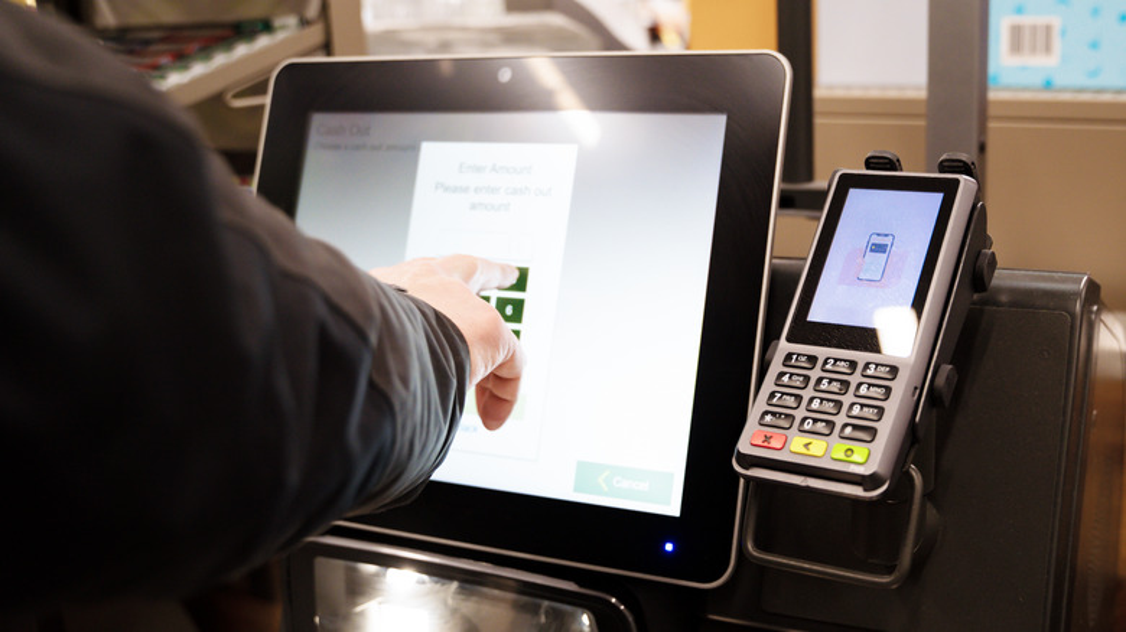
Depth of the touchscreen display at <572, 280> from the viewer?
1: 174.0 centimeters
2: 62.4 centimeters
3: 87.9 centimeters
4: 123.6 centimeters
3
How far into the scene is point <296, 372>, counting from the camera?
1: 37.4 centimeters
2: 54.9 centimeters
2
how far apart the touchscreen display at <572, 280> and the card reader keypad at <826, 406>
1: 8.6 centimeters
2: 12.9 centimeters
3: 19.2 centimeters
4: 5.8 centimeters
3
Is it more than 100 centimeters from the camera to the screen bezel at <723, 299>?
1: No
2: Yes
1
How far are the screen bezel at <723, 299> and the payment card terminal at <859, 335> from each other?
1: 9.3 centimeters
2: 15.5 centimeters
1
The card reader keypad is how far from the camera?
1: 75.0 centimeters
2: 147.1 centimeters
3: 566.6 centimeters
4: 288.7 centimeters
1
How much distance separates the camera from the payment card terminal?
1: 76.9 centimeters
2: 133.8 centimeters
1
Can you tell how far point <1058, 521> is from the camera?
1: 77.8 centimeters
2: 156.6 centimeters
1
